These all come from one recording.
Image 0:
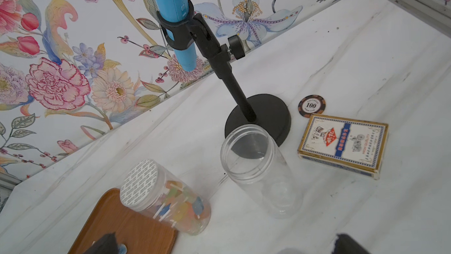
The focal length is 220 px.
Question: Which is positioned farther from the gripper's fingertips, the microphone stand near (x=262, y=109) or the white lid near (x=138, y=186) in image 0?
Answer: The microphone stand

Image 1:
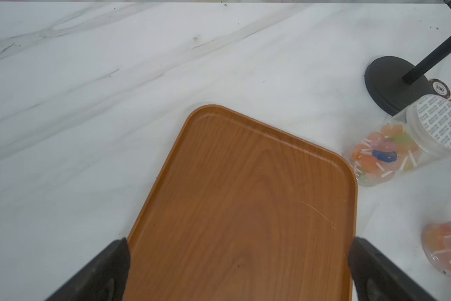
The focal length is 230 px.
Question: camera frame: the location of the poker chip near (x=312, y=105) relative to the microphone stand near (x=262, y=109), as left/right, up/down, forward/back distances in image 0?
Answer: 0.073 m to the right; 0.004 m up; 0.023 m back

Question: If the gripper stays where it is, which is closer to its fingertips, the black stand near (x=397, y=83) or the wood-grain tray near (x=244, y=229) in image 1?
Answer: The wood-grain tray

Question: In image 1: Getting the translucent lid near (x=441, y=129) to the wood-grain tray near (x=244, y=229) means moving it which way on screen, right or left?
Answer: Left

